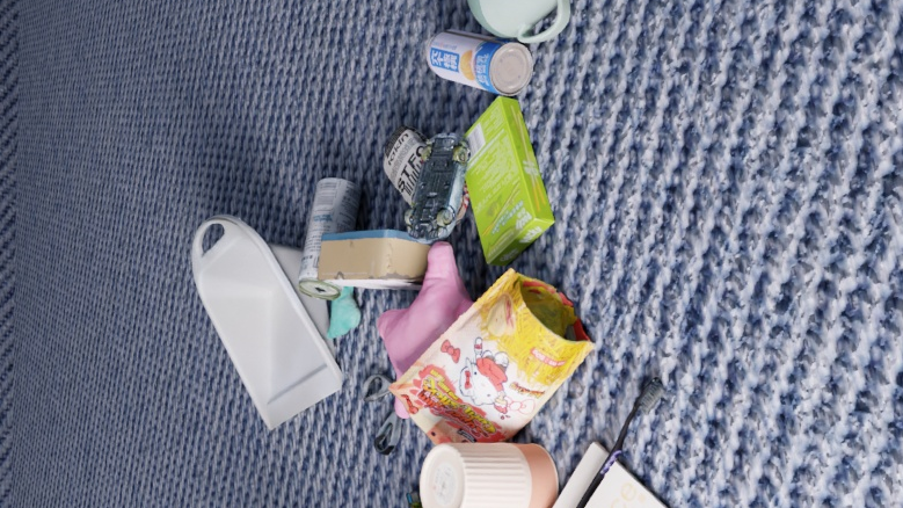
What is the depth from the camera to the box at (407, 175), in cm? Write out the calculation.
Edge pixels: (440, 133), (440, 226)
True size across the line of sight ≈ 10.5 cm
Size in pixels = 226 − 133 = 93 px
Focal length ≈ 1060 px
Depth = focal length × true size ÷ size in pixels = 1060 × 10.5 ÷ 93 = 119.7 cm
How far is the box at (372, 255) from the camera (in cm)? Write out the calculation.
Edge pixels: (319, 255), (427, 262)
True size across the line of sight ≈ 12.4 cm
Size in pixels = √((427 − 319)² + (262 − 255)²) = 108 px
Depth = focal length × true size ÷ size in pixels = 1060 × 12.4 ÷ 108 = 121.7 cm
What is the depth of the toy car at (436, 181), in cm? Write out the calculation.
Edge pixels: (453, 134), (426, 241)
True size across the line of sight ≈ 11.7 cm
Size in pixels = √((453 − 426)² + (241 − 134)²) = 110 px
Depth = focal length × true size ÷ size in pixels = 1060 × 11.7 ÷ 110 = 112.7 cm
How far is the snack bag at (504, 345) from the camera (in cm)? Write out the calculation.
Edge pixels: (568, 298), (429, 437)
True size across the line of sight ≈ 19.0 cm
Size in pixels = √((568 − 429)² + (437 − 298)²) = 197 px
Depth = focal length × true size ÷ size in pixels = 1060 × 19.0 ÷ 197 = 102.2 cm
